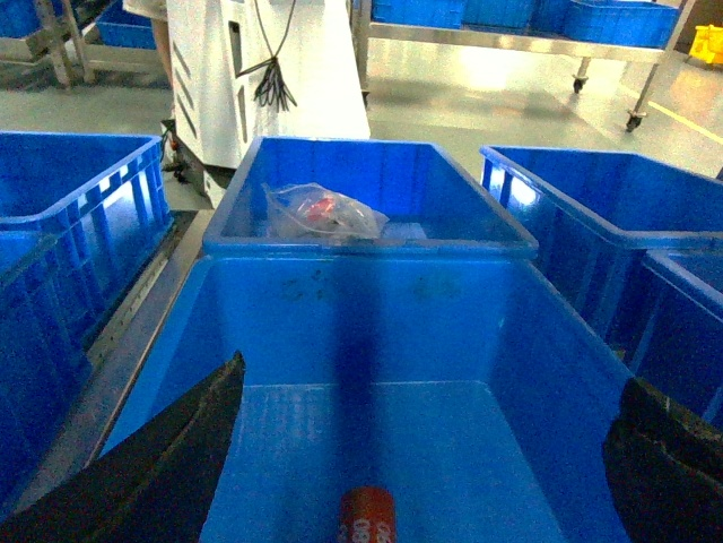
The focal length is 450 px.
In the depth comparison of pixel (659, 466) and the orange cap at pixel (368, 518), the closer one is pixel (659, 466).
In camera coordinates, pixel (210, 272) has a depth of 16.0 inches.
The distance from the camera to pixel (245, 88) is 43.3 inches.
Pixel (364, 301) is at a depth of 17.9 inches.
